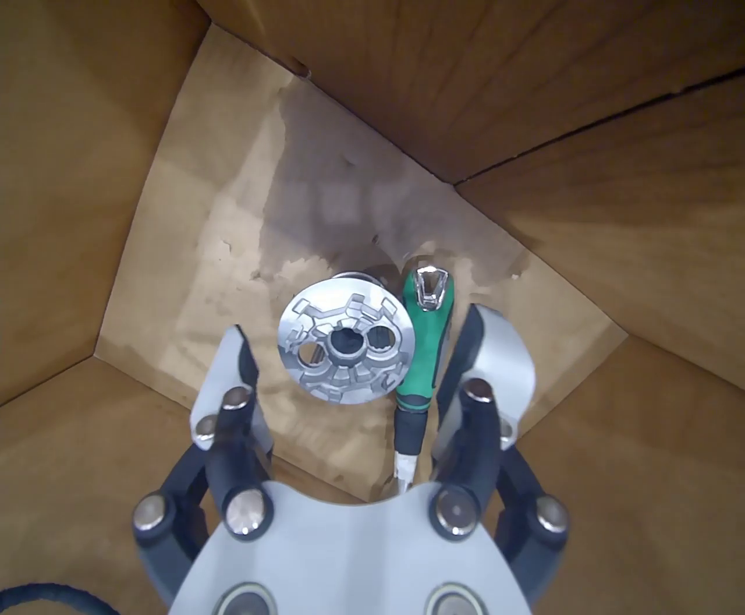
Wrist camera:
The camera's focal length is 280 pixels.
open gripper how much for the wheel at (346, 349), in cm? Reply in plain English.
The breadth of the wheel at (346, 349) is about 5.5 centimeters.

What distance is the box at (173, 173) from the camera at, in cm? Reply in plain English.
The box at (173, 173) lies at roughly 14.9 centimeters from the camera.

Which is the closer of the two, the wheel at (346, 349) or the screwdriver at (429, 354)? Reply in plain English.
Of the wheel at (346, 349) and the screwdriver at (429, 354), the lower depth value goes to the wheel.

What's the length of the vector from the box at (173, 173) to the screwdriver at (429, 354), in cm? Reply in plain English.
The box at (173, 173) and the screwdriver at (429, 354) sit about 17.1 centimeters from each other.

